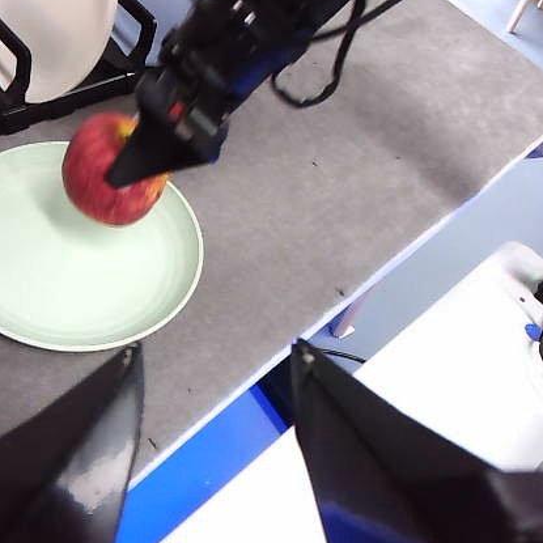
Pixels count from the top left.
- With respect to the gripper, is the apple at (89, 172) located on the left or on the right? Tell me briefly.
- Left.
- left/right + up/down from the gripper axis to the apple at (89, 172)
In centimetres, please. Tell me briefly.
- The gripper should go 9.0 cm left and 2.9 cm down.
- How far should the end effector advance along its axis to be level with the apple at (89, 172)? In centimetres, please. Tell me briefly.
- About 29.2 cm along the axis.
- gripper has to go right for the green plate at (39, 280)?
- no
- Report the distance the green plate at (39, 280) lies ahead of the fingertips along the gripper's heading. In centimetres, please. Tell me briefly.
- 29.4 cm from the fingertips.
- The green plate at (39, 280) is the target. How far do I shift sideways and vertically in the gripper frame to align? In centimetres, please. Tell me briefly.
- You'd move 13.4 cm left and 11.4 cm down.
